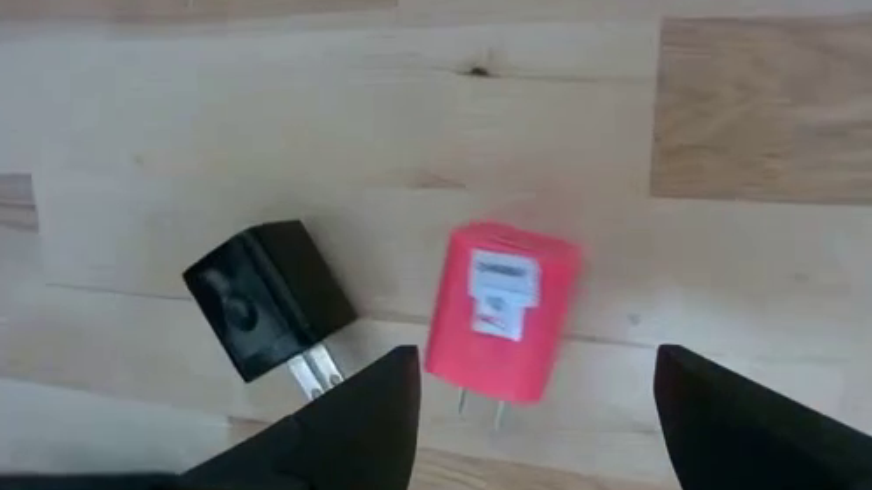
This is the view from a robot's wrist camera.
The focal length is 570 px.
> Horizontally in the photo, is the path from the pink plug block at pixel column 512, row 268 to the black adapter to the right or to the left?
Left.
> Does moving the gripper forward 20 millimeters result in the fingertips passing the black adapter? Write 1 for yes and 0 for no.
0
